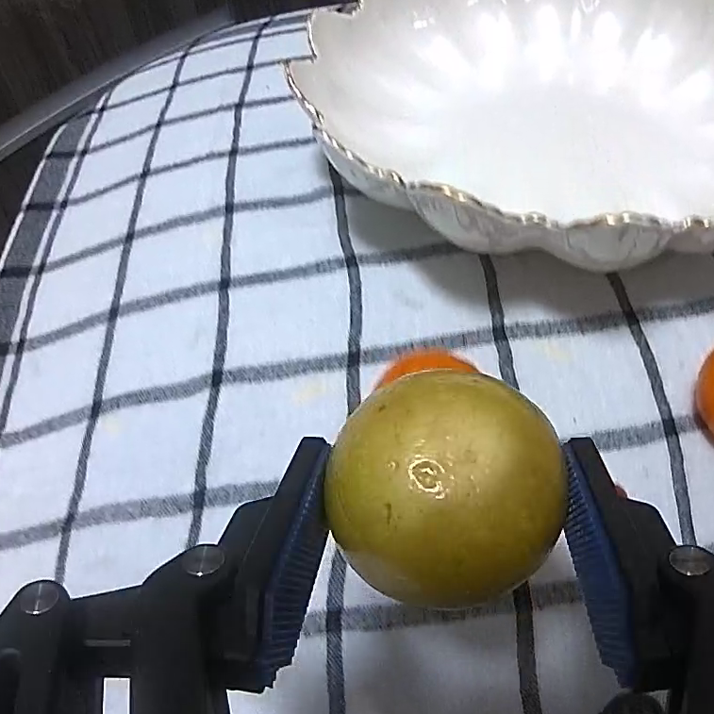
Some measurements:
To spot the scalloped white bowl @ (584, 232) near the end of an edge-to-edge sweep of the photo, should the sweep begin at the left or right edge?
Left
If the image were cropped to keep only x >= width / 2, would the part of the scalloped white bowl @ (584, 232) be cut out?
No
